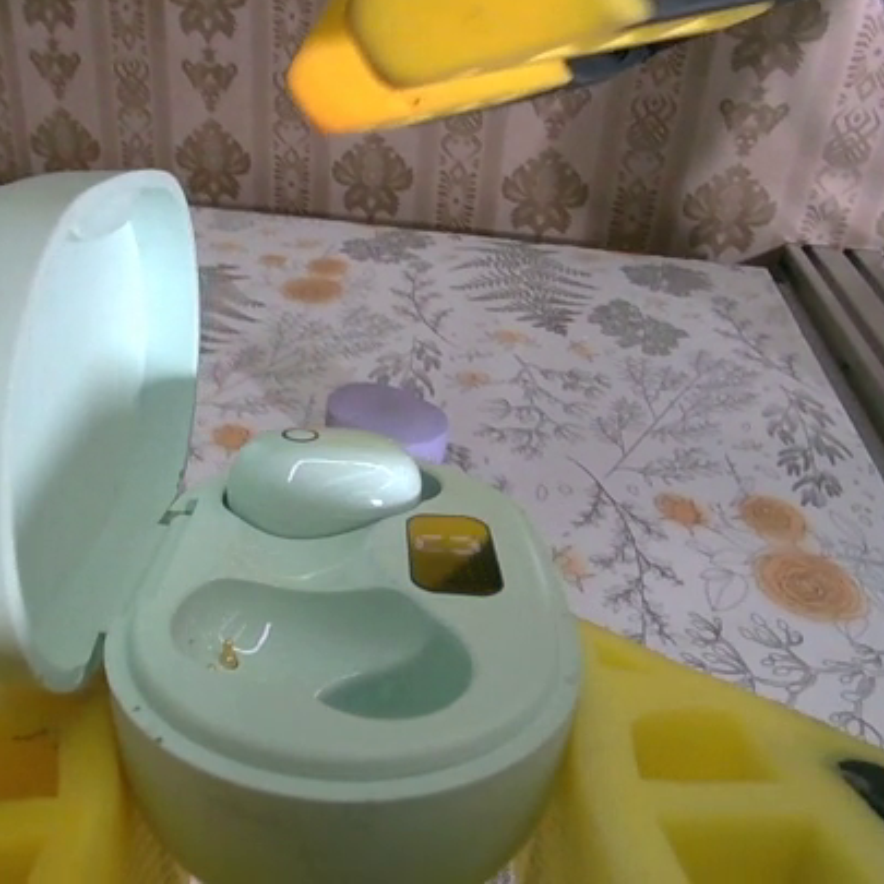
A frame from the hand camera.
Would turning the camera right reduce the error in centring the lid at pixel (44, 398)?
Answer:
no
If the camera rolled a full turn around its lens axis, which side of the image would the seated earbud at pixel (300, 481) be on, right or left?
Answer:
left
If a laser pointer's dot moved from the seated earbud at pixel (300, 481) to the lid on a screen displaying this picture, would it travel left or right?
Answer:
left
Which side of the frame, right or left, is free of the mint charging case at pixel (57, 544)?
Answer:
right
